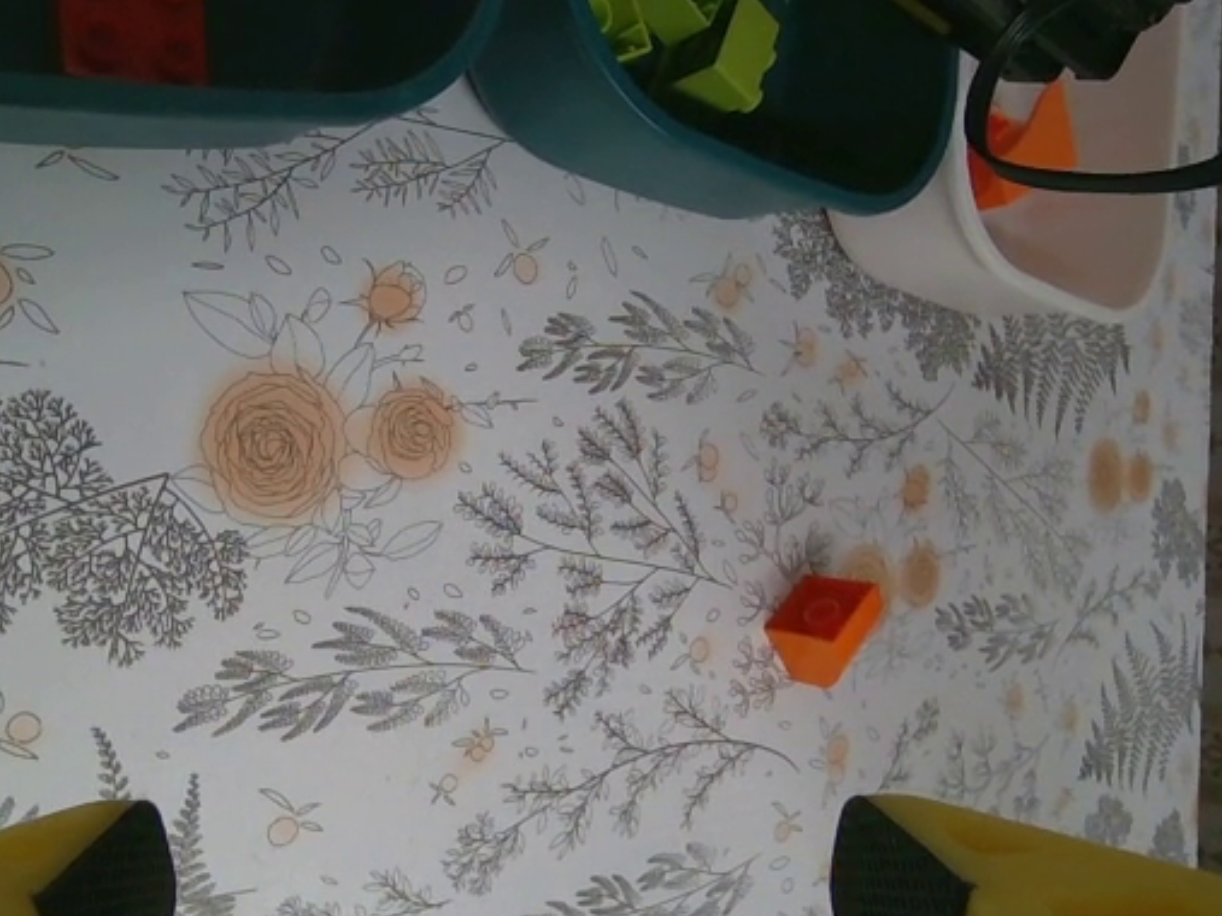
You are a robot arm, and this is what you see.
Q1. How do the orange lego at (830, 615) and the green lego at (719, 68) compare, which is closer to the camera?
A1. The green lego

